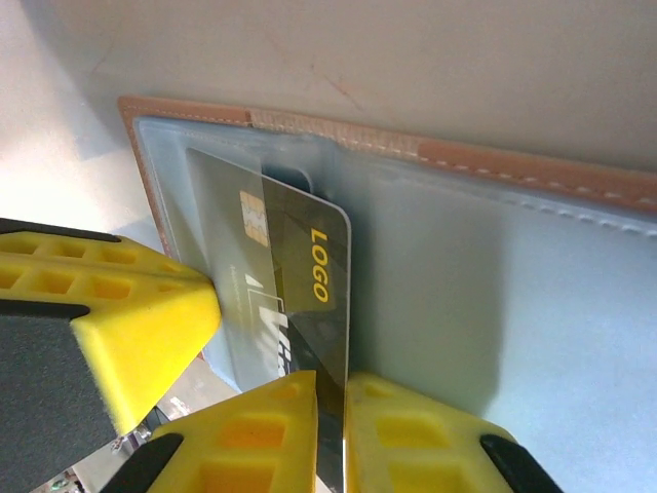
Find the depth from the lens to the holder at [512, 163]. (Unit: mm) Its depth is about 53 millimetres.
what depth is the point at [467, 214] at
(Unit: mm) 60 millimetres from the camera.
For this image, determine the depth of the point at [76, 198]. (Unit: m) 0.223 metres, roughly.
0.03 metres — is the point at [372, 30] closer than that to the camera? No
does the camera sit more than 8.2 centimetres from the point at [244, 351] Yes
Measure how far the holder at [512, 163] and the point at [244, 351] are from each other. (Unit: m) They're about 0.093 metres apart.
